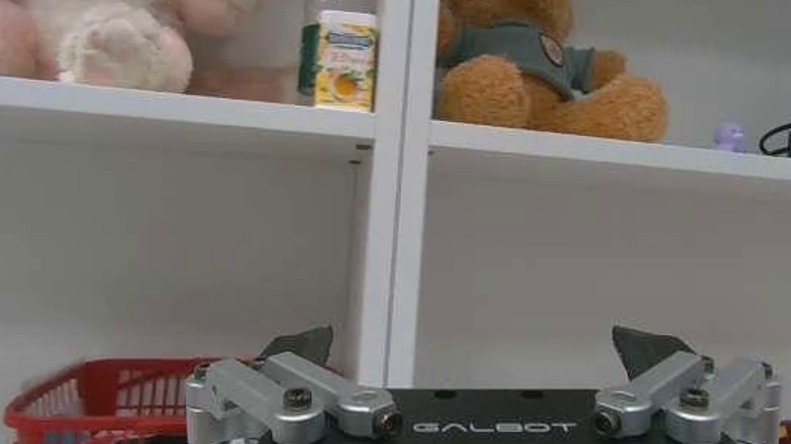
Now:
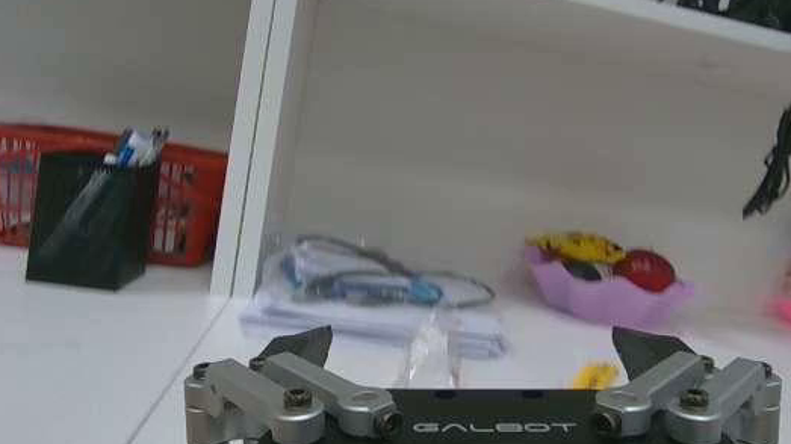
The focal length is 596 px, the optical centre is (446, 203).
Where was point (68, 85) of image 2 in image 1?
[107, 306]
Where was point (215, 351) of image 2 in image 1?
out of view
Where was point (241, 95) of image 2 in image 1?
[364, 350]
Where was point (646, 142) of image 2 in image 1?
[764, 279]
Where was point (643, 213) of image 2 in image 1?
[771, 359]
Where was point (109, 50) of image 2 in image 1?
[153, 258]
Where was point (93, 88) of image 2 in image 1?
[136, 306]
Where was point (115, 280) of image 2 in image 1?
out of view
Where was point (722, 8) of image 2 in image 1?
out of view
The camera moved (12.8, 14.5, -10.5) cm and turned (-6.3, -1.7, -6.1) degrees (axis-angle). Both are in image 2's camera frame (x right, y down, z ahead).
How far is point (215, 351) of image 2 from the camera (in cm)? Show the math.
In image 1: out of view, so can't triangulate
Depth ~ 40.9 cm
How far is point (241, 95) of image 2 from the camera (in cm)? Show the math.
In image 1: (364, 350)
Lens distortion: small
Without the rotation = (364, 350) rotated by (6.3, 1.7, 6.1) degrees = (372, 273)
Shift in y = 273 - 95 = 178 px
Pixels from centre = 273 - 203 = 70 px
Depth = (focal length * move down - pixels from centre * move ahead) / shift = (596 * 14.5 - 70 * (-10.5)) / 178 = (8642 - (-735)) / 178 = 9377 / 178 = 52.7 cm
